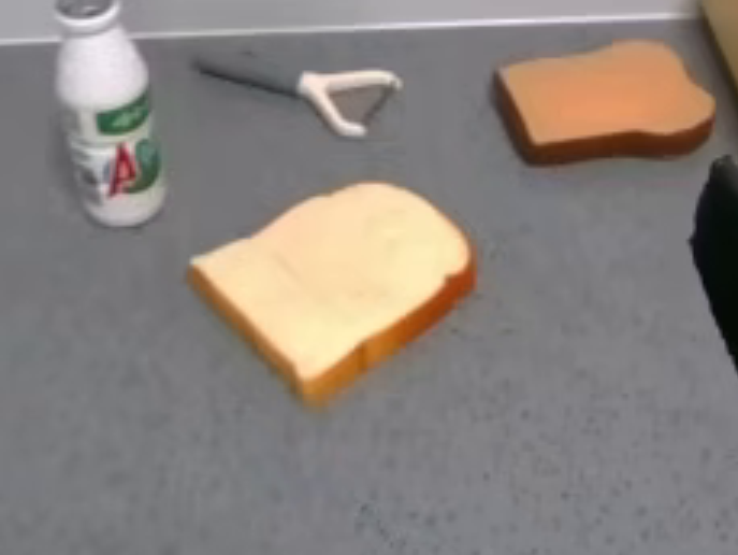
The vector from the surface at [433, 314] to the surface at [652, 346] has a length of 4.3 inches.
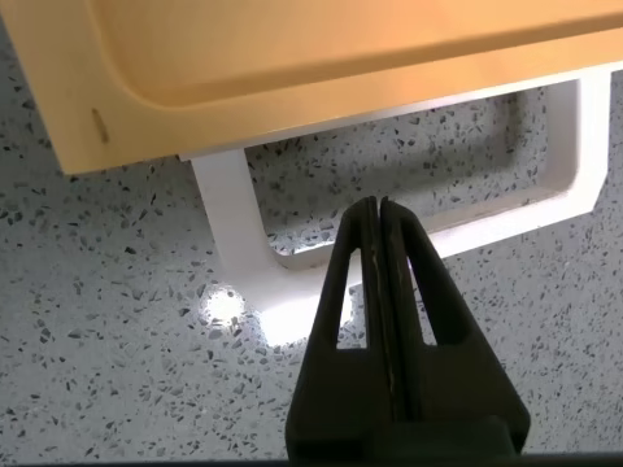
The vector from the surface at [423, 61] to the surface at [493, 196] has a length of 4.8 inches.
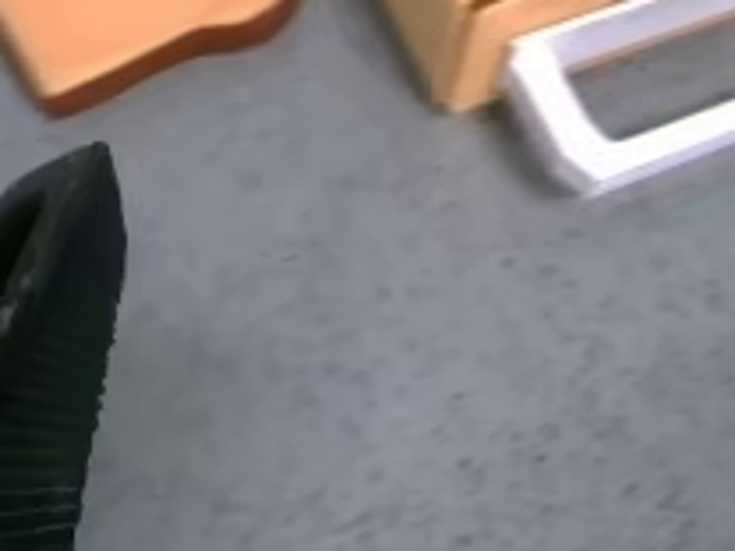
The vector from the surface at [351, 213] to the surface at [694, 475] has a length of 6.0 inches.
